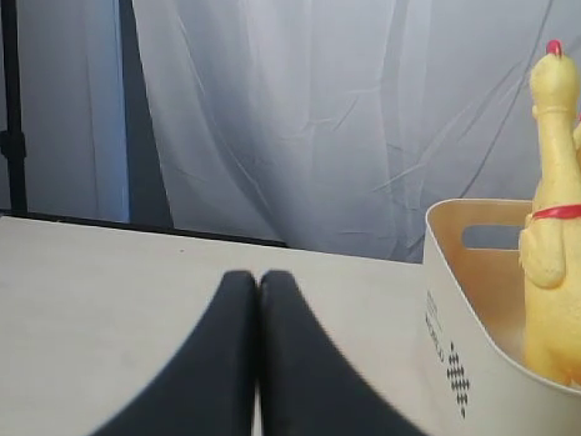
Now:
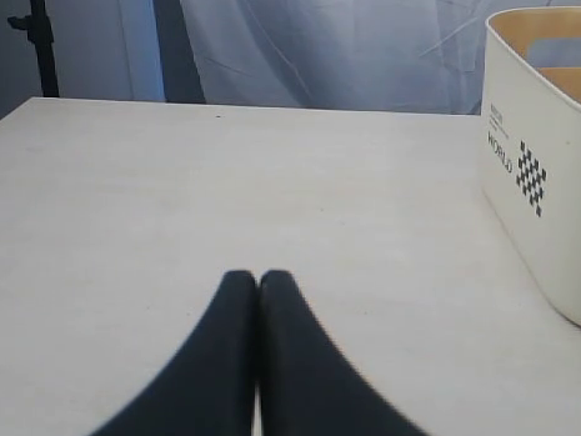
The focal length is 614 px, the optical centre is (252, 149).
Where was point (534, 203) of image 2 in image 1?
[459, 402]
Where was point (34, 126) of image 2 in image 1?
[3, 255]
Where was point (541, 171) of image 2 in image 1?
[466, 380]
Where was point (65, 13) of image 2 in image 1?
[37, 109]
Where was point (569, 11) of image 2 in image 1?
[497, 204]
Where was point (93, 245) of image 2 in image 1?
[57, 409]
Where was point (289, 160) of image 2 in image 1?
hidden
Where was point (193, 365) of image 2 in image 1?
on the gripper
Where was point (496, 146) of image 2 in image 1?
[431, 330]
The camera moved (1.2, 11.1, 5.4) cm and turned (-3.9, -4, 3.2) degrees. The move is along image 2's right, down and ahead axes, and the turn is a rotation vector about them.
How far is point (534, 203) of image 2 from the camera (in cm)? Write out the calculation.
Match in image 1: (459, 402)
Lens distortion: small
Without the rotation = (459, 402) rotated by (3.9, 4, -3.2) degrees = (515, 347)
Disparity in y = 347 − 203 = 144 px
Pixels from centre = 347 − 149 = 198 px
Depth = (focal length × move down − pixels from centre × move ahead) / disparity = (614 × 11.1 − 198 × 5.4) / 144 = (6815.4 − 1069.2) / 144 = 5746.2 / 144 = 39.9 cm
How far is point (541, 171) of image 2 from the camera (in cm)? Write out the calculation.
Match in image 1: (466, 380)
Lens distortion: small
Without the rotation = (466, 380) rotated by (3.9, 4, -3.2) degrees = (521, 326)
Disparity in y = 326 − 171 = 155 px
Pixels from centre = 326 − 149 = 177 px
Depth = (focal length × move down − pixels from centre × move ahead) / disparity = (614 × 11.1 − 177 × 5.4) / 155 = (6815.4 − 955.8) / 155 = 5859.6 / 155 = 37.8 cm
